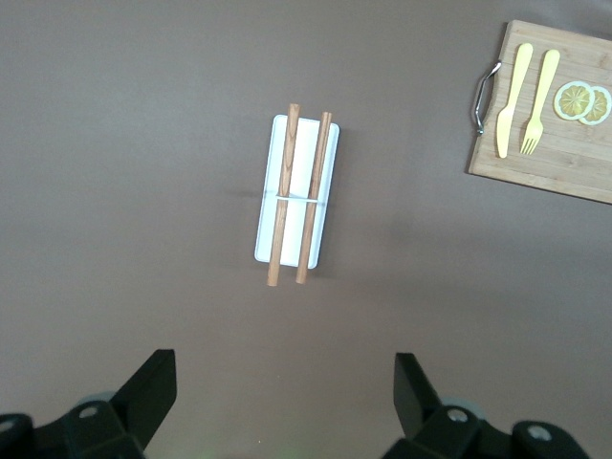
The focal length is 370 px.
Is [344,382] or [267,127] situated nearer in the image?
[267,127]

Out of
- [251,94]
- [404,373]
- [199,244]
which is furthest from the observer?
[199,244]

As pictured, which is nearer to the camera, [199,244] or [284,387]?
[199,244]

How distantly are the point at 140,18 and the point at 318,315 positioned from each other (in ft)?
1.835

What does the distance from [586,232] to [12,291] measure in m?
1.000

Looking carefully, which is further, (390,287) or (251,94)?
(390,287)

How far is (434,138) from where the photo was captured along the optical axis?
60.7cm

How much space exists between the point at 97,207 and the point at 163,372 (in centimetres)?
57.2

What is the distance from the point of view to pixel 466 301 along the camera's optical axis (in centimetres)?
65.5

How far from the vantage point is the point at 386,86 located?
23.33 inches

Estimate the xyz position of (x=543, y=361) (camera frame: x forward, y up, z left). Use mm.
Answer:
(677, -237, -432)

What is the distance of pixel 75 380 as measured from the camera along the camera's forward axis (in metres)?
0.666

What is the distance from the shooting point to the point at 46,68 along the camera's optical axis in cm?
57.8

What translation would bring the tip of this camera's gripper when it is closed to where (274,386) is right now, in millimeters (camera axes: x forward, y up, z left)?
(512, -218, 52)

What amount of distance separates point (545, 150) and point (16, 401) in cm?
102.2

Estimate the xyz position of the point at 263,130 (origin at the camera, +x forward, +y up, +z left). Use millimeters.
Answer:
(601, 167, 74)

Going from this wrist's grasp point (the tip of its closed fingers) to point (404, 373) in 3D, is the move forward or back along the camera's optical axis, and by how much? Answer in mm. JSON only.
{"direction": "back", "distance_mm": 29}

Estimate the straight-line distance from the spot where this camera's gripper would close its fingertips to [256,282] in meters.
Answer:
0.486

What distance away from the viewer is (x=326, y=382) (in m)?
0.676

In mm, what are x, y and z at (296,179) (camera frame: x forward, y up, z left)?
(564, 82, 18)

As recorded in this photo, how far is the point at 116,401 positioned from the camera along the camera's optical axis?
11.5cm

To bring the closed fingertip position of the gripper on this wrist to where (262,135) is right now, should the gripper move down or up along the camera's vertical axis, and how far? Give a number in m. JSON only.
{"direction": "up", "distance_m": 0.222}

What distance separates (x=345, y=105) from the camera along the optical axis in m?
0.596

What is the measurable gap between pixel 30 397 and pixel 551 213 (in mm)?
982

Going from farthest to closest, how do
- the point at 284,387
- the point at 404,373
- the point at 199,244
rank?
1. the point at 284,387
2. the point at 199,244
3. the point at 404,373

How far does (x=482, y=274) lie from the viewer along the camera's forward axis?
0.648 metres

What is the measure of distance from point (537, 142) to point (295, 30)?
1.414 feet
